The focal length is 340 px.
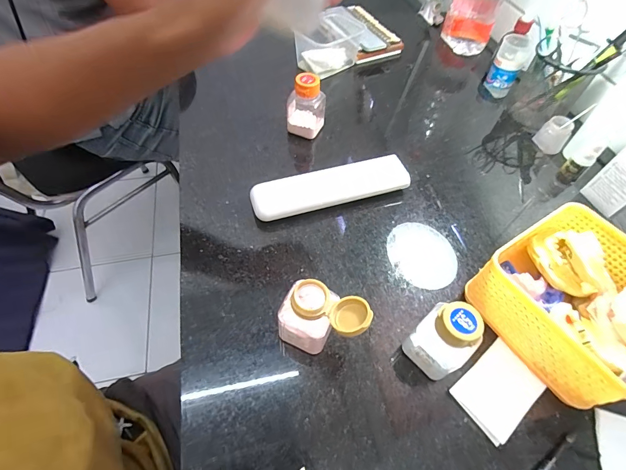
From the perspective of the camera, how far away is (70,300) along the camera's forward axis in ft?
3.73

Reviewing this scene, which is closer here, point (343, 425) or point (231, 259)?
point (343, 425)

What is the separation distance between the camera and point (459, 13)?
0.60 m

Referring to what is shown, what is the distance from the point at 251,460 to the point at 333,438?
0.06 m

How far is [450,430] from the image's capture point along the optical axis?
0.868ft

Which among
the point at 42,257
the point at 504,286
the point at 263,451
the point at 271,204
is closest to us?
the point at 263,451

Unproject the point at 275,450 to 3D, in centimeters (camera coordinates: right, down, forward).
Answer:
(-2.8, 15.9, 25.1)

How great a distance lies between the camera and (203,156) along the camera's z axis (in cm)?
42.2

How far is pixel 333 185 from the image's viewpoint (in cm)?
38.4

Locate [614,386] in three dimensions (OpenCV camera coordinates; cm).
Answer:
(20.9, 10.5, 23.6)

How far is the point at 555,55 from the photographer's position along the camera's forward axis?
1.452 ft

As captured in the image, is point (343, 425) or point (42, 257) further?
point (42, 257)

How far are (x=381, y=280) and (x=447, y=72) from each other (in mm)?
524

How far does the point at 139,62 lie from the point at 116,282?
1133 mm

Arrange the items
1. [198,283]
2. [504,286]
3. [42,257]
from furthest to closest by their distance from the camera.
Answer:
1. [42,257]
2. [198,283]
3. [504,286]

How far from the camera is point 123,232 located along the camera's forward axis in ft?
3.81

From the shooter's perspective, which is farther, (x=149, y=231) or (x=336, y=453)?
(x=149, y=231)

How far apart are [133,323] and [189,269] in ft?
3.50

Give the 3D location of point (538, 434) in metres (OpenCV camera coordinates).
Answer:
(0.176, 0.156, 0.266)

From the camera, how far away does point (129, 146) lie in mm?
808

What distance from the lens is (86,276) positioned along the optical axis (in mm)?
1076

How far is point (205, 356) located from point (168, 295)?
1.07 metres

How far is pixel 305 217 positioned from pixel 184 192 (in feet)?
0.47
